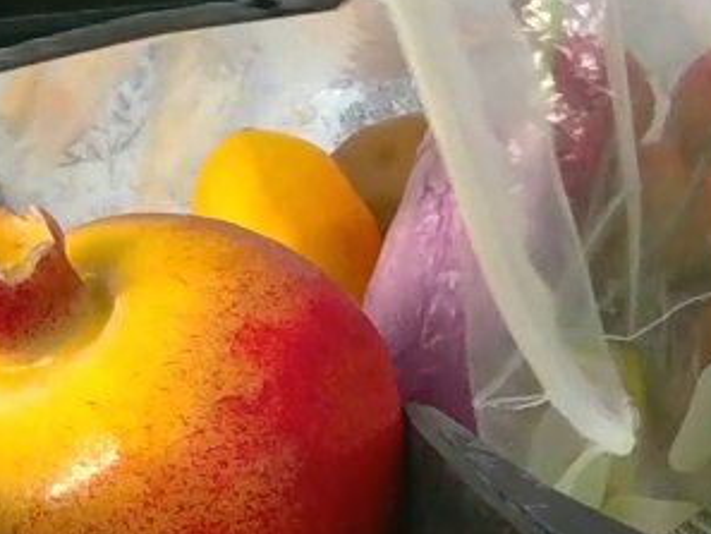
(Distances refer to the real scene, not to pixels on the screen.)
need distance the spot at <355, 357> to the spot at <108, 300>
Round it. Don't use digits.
three centimetres
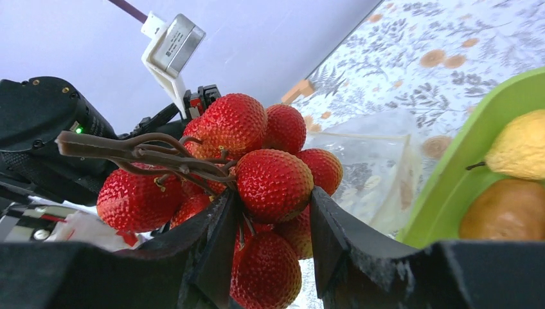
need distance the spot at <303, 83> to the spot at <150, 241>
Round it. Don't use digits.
sixty-one centimetres
